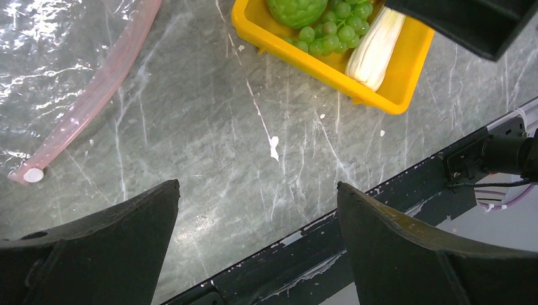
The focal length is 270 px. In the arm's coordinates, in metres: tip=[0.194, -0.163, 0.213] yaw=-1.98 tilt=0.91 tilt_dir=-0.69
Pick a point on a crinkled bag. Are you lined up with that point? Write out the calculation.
Crinkled bag: pixel (57, 57)
Going straight down, the gripper lands at: (208, 163)
Error right in the picture: about -0.158 m
Error up in the picture: about 0.113 m
Picture right, in the arm's axes = (cos(yaw), sin(yaw)) = (cos(-1.98), sin(-1.98)) = (-0.398, -0.917)
Picture up, in the arm's axes = (-sin(yaw), cos(yaw)) = (0.917, -0.398)
Move = error right * picture right + error up * picture up = -0.158 * (-0.398, -0.917) + 0.113 * (0.917, -0.398) = (0.167, 0.100) m
Goal = tip + move = (0.194, -0.163) + (0.167, 0.100) = (0.361, -0.063) m
Distance to move = sqrt(0.167^2 + 0.100^2) = 0.195 m
Lined up (within 0.02 m)? 0.195 >= 0.02, so no
